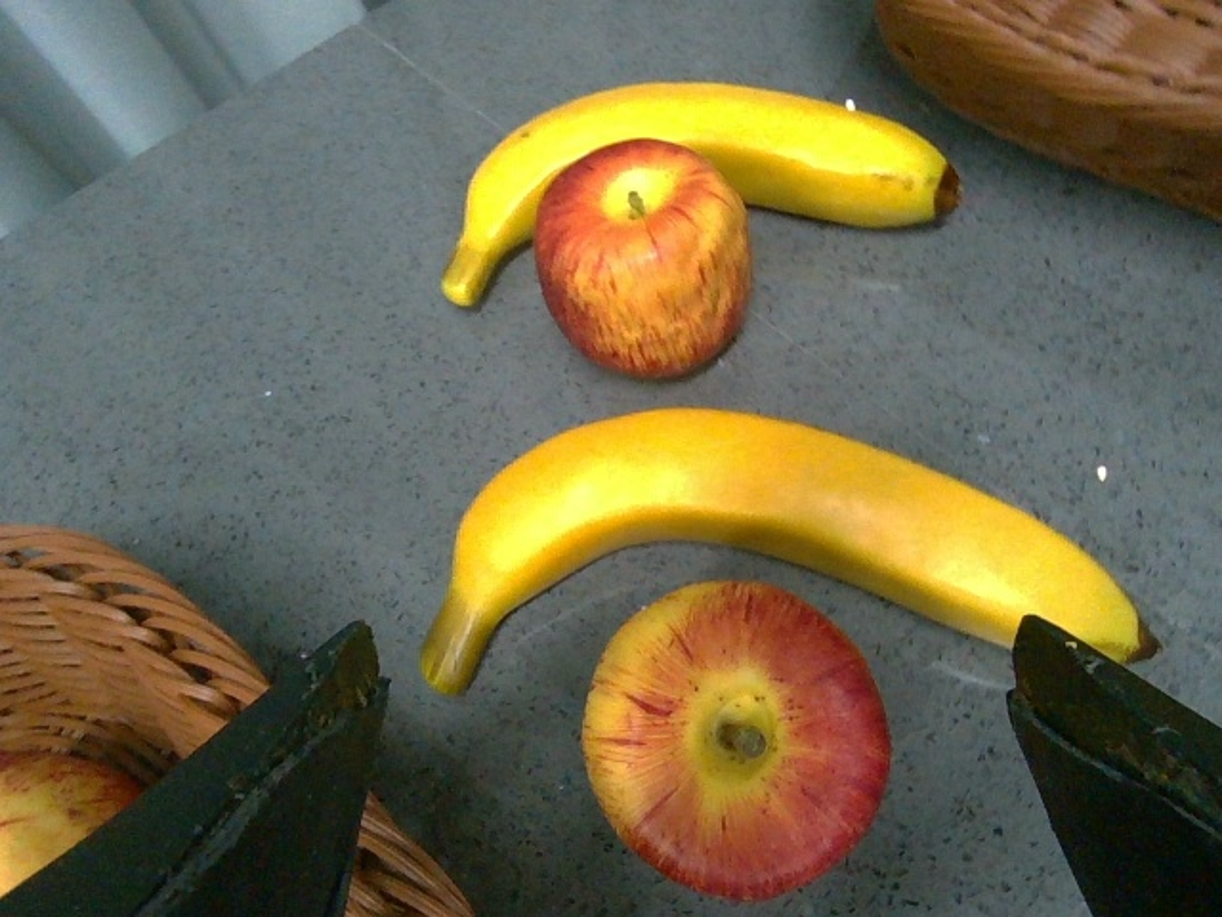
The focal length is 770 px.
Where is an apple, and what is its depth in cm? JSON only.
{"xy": [642, 243], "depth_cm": 21.9}
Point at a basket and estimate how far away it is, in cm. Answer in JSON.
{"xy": [121, 677], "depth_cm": 19.9}
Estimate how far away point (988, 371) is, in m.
0.252
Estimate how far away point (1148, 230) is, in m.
0.269
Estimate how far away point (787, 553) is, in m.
0.218
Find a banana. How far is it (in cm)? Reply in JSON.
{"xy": [812, 497], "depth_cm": 20.5}
